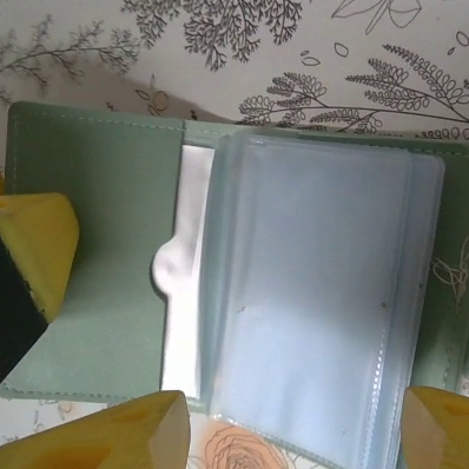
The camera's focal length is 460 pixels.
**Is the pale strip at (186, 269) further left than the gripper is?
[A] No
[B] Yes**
[B]

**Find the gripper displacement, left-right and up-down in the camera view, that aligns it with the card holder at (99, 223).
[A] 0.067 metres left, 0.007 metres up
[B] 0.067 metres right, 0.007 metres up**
[A]

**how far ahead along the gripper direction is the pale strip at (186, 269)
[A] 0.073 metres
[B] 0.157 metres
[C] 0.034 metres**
[A]

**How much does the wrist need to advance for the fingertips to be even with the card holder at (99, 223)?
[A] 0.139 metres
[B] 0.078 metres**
[B]

